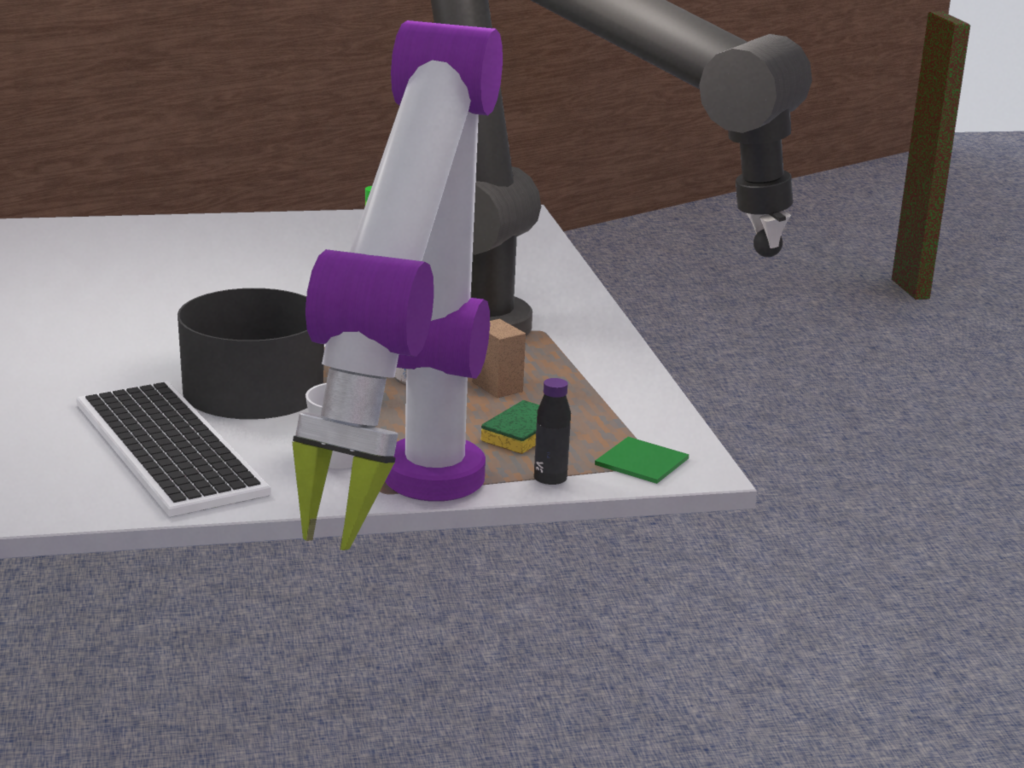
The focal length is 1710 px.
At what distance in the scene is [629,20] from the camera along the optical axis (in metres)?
2.264

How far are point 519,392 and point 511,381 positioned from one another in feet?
0.081

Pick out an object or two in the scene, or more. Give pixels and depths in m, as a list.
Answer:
- keyboard (172, 449): 2.160 m
- sponge (513, 427): 2.239 m

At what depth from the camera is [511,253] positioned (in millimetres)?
2553

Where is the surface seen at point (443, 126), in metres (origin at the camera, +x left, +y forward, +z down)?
(0.074, 1.848, -0.279)

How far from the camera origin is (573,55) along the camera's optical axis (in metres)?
5.665

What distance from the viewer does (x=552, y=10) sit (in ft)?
7.686

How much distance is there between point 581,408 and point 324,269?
2.425 ft

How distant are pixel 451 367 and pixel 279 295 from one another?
0.478 meters

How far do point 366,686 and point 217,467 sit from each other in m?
1.284

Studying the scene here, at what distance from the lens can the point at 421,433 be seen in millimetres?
2085

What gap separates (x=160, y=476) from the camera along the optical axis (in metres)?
2.089

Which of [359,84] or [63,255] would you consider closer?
[63,255]

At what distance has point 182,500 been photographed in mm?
2039

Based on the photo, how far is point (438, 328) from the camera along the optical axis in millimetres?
2018

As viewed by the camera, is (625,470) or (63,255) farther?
(63,255)

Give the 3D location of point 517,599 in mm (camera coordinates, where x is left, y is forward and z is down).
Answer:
(-12, 3629, 459)

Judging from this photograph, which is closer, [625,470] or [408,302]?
[408,302]
